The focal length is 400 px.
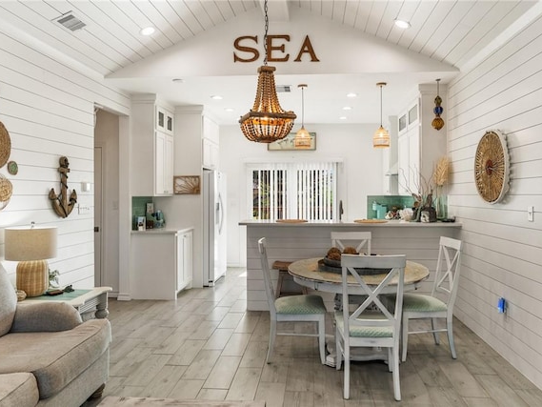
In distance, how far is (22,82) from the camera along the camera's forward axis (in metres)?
3.47

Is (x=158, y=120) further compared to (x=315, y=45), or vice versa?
(x=158, y=120)

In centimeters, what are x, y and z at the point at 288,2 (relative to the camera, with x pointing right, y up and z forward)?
(19, 216, 434)

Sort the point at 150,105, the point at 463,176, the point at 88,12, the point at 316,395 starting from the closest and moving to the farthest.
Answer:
the point at 316,395, the point at 88,12, the point at 463,176, the point at 150,105

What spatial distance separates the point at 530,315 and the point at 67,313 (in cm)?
332

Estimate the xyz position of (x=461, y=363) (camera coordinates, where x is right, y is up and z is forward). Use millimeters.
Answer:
(1543, -1295, 3220)

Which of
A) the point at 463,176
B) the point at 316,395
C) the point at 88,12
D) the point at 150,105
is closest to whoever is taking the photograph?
the point at 316,395

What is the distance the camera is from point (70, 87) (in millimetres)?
4171

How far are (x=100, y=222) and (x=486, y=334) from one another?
15.7 ft

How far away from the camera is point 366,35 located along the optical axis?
4377 mm

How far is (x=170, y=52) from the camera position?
15.2 ft

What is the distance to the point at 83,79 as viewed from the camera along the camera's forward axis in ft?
14.4

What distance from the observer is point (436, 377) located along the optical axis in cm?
297

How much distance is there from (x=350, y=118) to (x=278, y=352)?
185 inches

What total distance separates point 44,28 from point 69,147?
114cm

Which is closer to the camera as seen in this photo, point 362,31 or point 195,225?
point 362,31

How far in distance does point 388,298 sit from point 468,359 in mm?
789

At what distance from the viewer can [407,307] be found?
3.27m

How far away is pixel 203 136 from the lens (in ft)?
20.3

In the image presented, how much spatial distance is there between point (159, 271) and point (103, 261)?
0.84 metres

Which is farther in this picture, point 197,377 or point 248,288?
point 248,288

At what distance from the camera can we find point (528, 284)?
117 inches

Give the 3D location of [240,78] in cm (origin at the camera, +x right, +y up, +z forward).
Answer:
(-35, 142, 462)
